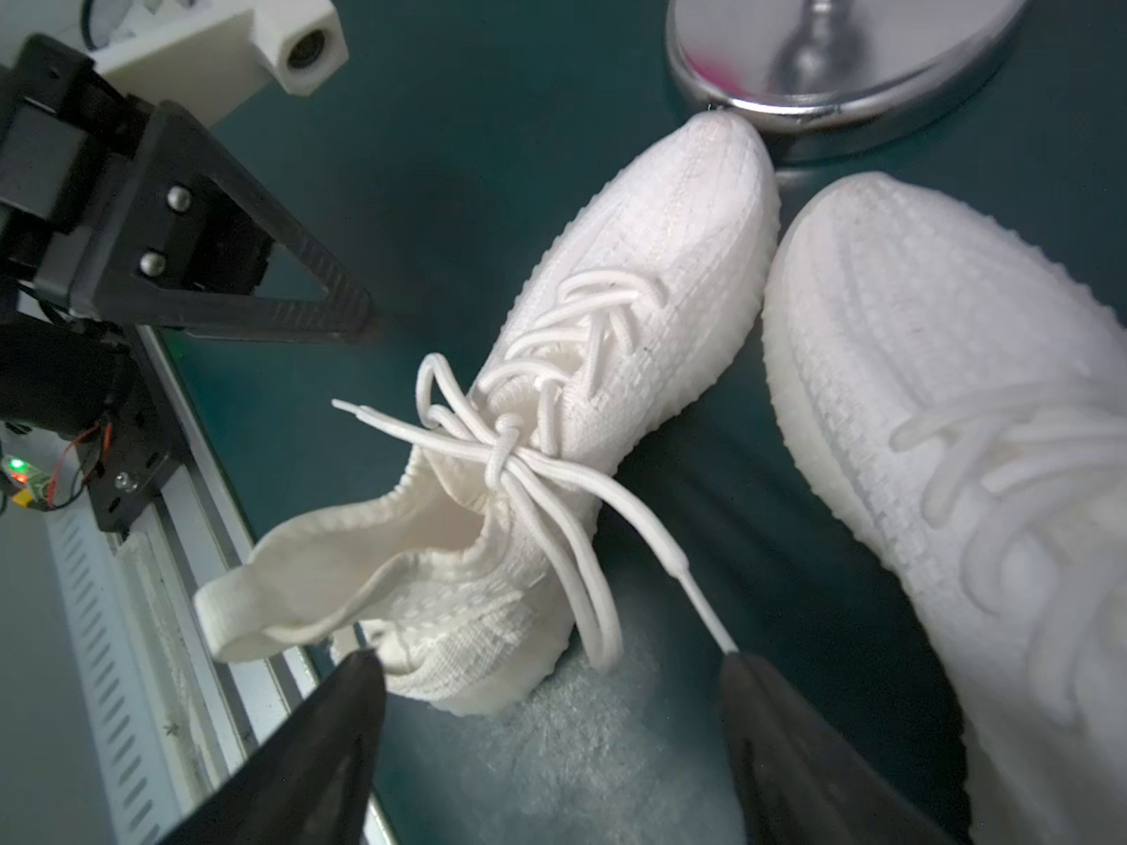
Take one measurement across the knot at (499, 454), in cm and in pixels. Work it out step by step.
True span ≈ 2.4 cm
Edge pixels: (490, 489), (511, 413)
Apparent span = √((511 − 490)² + (489 − 413)²) = 79 px
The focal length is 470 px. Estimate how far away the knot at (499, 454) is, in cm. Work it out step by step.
Depth = focal length × true span / apparent span = 470 × 2.4 / 79 = 14.3 cm
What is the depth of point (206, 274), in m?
0.162
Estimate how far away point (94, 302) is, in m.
0.139
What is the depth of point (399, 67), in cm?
34.5
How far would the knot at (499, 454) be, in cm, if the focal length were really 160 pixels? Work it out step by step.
Depth = focal length × true span / apparent span = 160 × 2.4 / 79 = 4.9 cm
